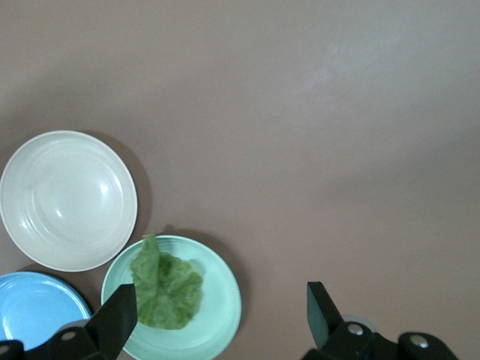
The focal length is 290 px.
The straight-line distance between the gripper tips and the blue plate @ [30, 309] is 44.0 centimeters.
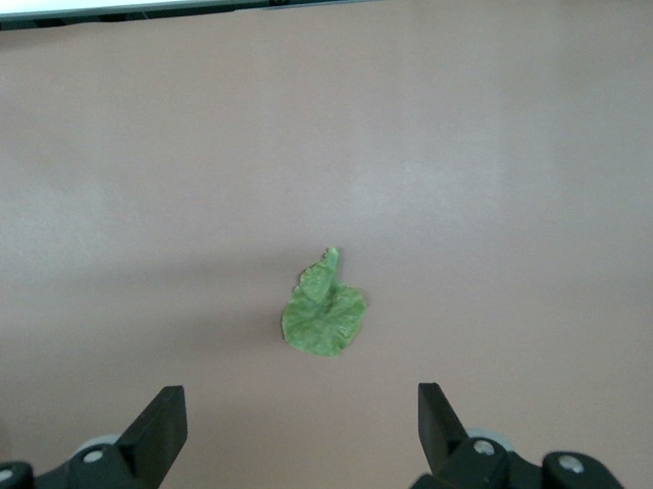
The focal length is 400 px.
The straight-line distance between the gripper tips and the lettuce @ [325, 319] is 37.4 centimeters.
